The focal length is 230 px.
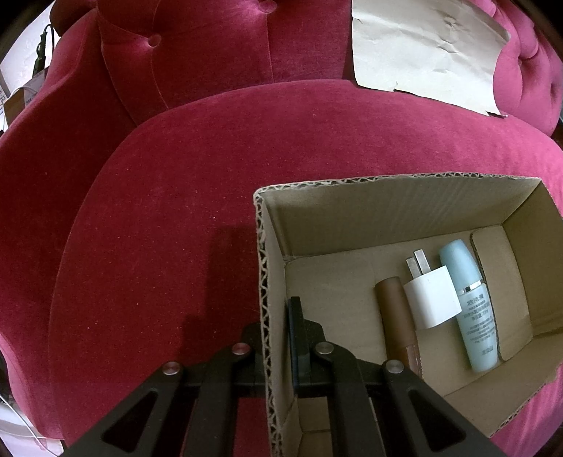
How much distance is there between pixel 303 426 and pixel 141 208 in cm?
22.1

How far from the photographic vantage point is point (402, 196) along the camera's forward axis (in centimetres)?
9.2

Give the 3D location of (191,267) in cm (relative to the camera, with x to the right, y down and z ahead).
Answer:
(-6.3, 2.7, 14.7)

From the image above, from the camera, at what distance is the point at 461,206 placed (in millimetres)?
101

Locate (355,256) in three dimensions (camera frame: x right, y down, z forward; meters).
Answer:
(0.047, 0.017, 0.137)

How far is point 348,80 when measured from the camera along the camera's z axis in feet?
0.861

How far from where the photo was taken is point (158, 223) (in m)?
0.173

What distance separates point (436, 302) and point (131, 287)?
208 millimetres

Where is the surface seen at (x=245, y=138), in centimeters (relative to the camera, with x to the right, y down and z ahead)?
(-3.6, -9.1, 21.2)

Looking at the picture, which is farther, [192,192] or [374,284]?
[192,192]

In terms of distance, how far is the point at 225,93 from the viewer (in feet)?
0.932

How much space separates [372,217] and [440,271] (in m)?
0.052

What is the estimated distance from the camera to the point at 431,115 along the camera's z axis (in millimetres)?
209

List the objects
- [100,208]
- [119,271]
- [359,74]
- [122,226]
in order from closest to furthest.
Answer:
[119,271]
[122,226]
[100,208]
[359,74]

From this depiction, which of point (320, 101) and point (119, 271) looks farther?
point (320, 101)

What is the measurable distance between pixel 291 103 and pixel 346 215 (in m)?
0.197

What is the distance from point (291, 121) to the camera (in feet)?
0.713

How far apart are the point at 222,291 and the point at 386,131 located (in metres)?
0.209

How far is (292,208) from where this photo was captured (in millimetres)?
96

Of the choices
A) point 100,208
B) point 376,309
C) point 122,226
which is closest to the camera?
point 376,309

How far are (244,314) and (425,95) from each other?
0.352m

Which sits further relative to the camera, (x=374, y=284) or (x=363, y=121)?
(x=363, y=121)

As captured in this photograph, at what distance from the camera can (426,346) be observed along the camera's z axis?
0.101 m
